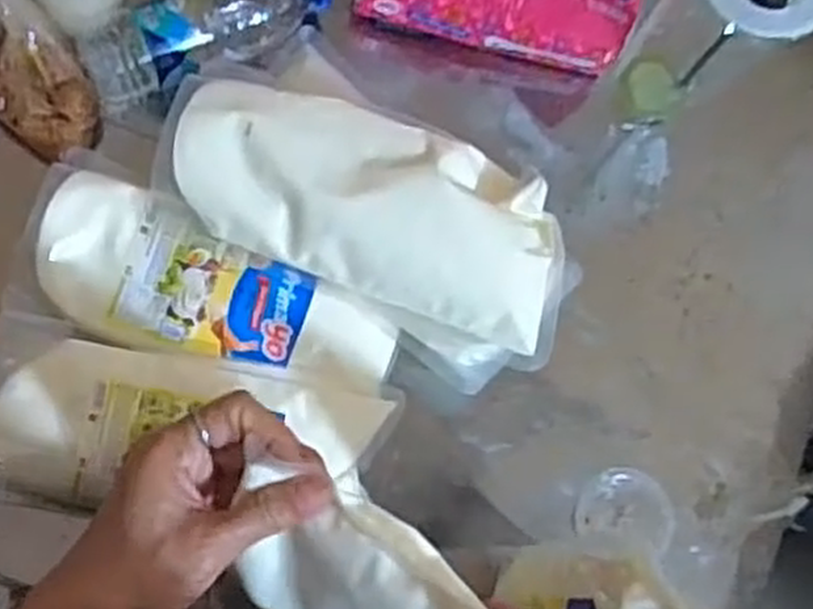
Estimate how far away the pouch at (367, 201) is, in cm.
59.8
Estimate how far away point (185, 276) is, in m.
0.598
